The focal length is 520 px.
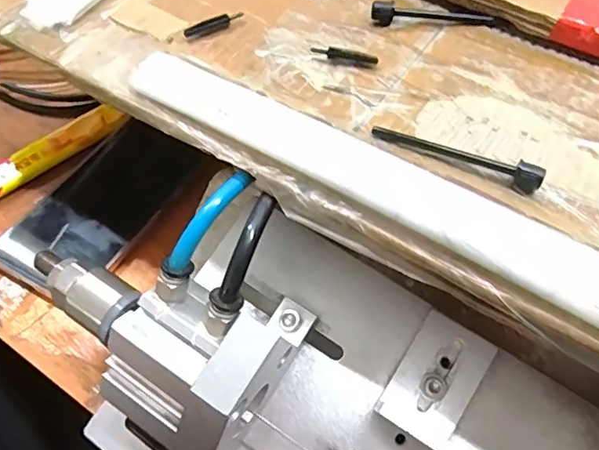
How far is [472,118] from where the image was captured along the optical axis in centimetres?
24.5

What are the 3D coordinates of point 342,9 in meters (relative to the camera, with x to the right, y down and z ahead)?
(0.024, -0.120, 0.291)

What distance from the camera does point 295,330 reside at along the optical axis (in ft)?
0.862

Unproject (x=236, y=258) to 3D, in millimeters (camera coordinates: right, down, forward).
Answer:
(-26, 14, 219)

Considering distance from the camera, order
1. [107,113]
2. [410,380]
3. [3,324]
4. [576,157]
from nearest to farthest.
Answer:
[576,157] < [410,380] < [3,324] < [107,113]

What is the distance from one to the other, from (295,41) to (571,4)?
5.56 inches

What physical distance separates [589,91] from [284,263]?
176mm

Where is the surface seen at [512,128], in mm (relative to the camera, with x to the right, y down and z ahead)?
(99, -45, 241)

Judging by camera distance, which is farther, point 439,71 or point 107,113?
point 107,113

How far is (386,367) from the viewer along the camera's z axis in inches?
10.42

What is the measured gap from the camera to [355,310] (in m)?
0.279

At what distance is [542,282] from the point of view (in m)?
0.186

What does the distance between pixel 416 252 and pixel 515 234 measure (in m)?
0.037

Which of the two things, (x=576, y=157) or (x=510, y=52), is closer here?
(x=576, y=157)

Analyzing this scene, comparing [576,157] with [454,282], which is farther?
[576,157]

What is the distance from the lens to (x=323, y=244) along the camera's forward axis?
0.955 ft

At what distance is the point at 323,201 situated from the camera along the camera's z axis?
0.716 feet

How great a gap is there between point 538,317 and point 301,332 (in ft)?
0.381

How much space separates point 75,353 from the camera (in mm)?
316

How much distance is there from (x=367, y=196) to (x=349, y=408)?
11.5 centimetres

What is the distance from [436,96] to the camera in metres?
0.253

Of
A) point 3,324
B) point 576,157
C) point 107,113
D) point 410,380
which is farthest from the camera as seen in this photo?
point 107,113

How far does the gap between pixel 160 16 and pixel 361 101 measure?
0.130 m
